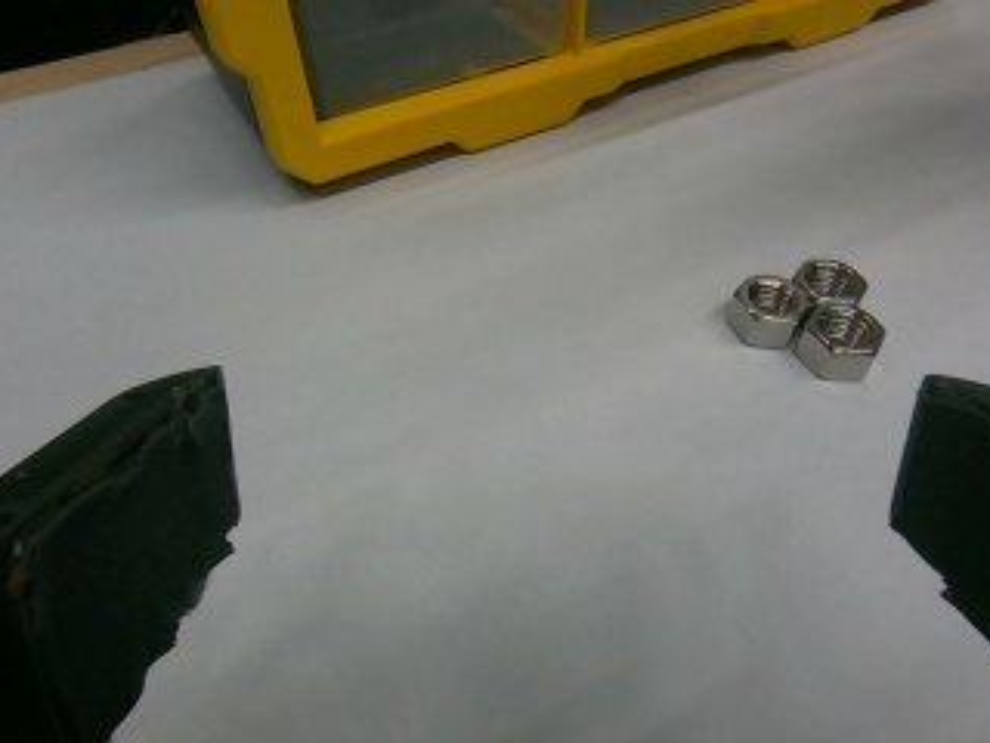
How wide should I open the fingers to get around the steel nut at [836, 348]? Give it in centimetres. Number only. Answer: 2.1
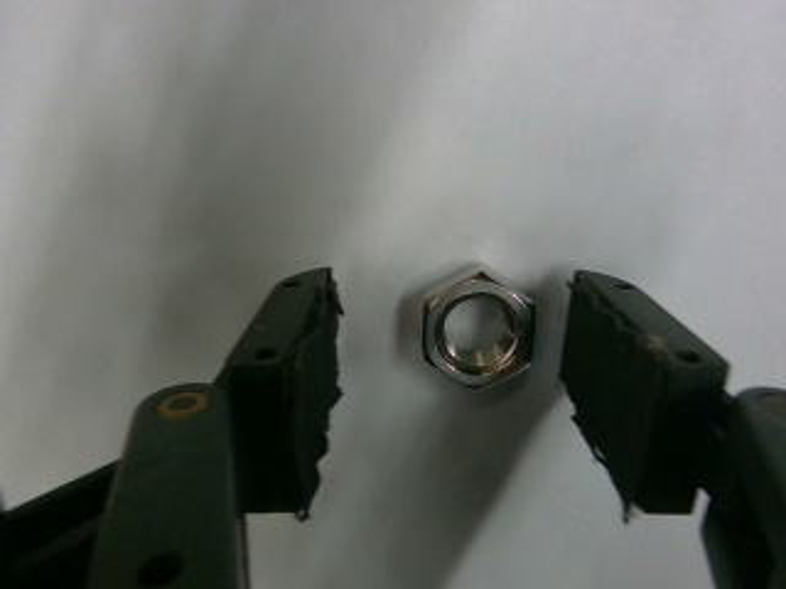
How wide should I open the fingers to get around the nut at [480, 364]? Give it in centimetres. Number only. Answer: 2.1
